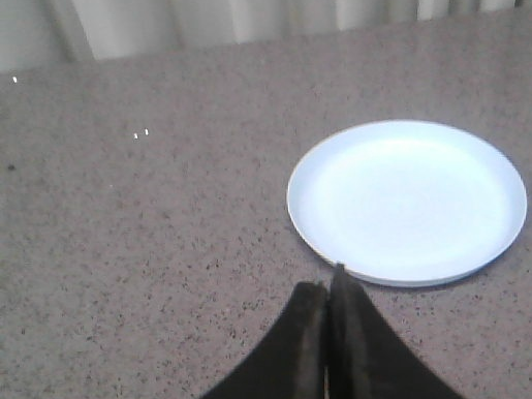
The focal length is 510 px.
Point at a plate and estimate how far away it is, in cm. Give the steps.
Pixel: (409, 203)
Opposite edges: (287, 203), (526, 203)
Size in pixels = 526 - 287 = 239 px
True size ≈ 18.0 cm
Depth = focal length · true size / size in pixels = 510 · 18.0 / 239 = 38.4 cm
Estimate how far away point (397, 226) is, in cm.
39.7
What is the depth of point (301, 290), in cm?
11.6
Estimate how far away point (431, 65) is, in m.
0.572
